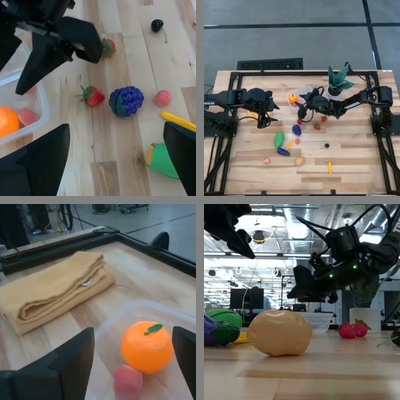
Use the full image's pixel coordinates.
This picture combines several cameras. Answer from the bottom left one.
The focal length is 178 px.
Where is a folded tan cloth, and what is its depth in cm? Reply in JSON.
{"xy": [54, 288], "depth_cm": 28.2}
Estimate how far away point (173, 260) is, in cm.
36.2
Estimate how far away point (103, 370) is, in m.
0.197
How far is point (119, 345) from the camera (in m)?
0.223
